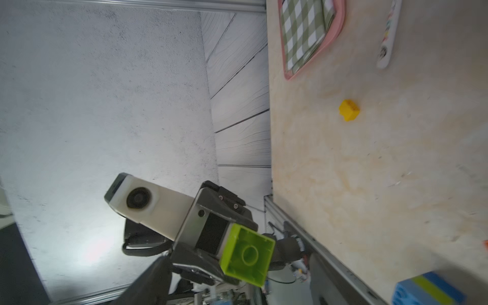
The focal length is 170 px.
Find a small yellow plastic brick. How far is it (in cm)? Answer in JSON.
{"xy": [348, 108], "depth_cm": 29.8}
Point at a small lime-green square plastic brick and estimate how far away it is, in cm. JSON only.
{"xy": [248, 250], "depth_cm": 12.0}
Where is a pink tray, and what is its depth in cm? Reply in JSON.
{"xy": [324, 43], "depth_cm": 35.2}
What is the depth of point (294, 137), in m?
0.504
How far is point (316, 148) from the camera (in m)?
0.417
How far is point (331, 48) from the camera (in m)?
0.340
